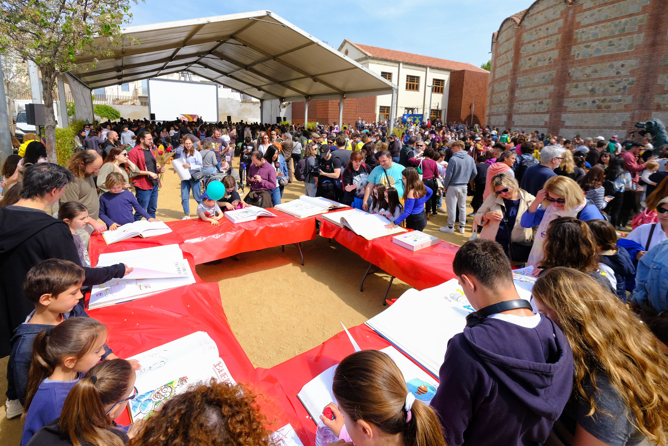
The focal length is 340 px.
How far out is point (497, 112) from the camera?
73.4 ft

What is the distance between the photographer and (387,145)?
7953mm

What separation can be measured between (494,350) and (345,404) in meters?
0.49

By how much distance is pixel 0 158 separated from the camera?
5.60m

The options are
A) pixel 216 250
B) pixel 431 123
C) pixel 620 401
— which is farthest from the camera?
pixel 431 123

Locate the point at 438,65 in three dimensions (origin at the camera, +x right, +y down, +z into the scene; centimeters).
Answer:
(1020, -1537, 3316)

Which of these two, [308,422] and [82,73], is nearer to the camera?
[308,422]

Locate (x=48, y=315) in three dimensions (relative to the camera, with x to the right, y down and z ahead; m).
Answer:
(-1.45, 0.47, 1.72)

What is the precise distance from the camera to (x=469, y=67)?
3709cm

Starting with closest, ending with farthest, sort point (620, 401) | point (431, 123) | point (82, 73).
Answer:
1. point (620, 401)
2. point (82, 73)
3. point (431, 123)

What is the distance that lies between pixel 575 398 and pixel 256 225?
3407 mm

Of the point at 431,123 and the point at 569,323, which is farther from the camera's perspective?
the point at 431,123

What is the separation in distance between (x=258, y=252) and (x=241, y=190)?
14.9ft

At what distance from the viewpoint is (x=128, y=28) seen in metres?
7.79

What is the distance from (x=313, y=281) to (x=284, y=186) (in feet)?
17.7

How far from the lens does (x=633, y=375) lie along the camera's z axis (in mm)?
1147

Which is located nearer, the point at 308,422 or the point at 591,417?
the point at 591,417

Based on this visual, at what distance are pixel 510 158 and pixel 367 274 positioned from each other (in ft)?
11.5

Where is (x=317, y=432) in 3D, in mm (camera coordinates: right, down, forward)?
(-61, 795, 1291)

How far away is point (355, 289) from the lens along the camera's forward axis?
14.6 ft

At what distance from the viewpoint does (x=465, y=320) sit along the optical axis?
210cm

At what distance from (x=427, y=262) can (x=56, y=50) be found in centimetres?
781

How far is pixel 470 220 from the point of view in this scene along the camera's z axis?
760cm
